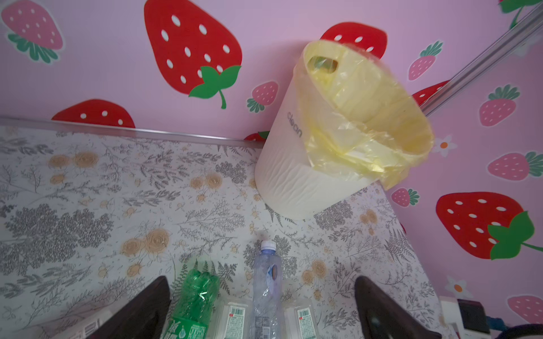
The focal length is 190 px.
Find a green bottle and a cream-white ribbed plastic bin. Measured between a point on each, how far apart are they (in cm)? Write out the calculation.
Green bottle: pixel (191, 315), depth ≈ 28.9 cm
Cream-white ribbed plastic bin: pixel (298, 191), depth ≈ 39.0 cm
Gap across the image ≈ 24.9 cm
Depth gap = 39.0 - 28.9 = 10.1 cm
Straight-line distance = sqrt(gap across the image^2 + depth gap^2) = sqrt(24.9^2 + 10.1^2) = 26.9 cm
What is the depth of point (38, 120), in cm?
40.9
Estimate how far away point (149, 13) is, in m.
0.312
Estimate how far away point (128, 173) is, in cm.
41.2
